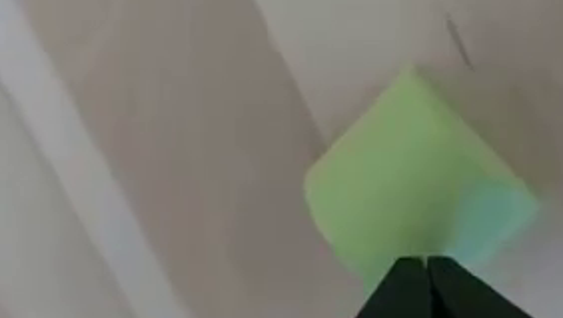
Along the camera's viewing axis, the spot at (122, 233) is 14.4 cm out.
A straight line from the light green block @ (420, 197) to the spot at (438, 141) would be 1.0 cm long.
Along the camera's viewing axis, the light green block @ (420, 197) is 10.8 cm out.
From where the picture was taken, the spot at (68, 37) is about 13.8 cm away.
From the viewpoint of this photo, the spot at (224, 17) is 12.5 cm away.
From the viewpoint of this photo, the spot at (438, 141) is 10.7 cm away.
The camera is separated from the spot at (252, 261) by 13.5 cm.
